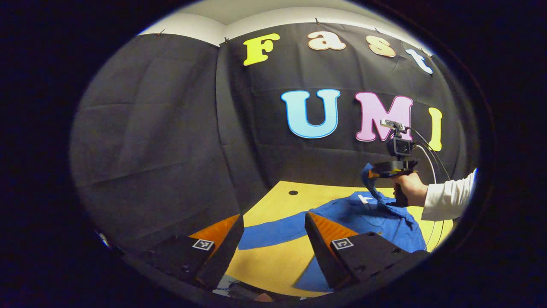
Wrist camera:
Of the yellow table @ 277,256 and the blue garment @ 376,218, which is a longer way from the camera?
blue garment

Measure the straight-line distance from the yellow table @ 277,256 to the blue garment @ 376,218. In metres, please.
0.438

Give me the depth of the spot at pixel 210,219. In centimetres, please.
80.2

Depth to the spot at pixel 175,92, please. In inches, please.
21.5

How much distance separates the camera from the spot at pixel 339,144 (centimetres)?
71.4

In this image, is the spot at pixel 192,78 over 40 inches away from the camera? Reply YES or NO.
NO

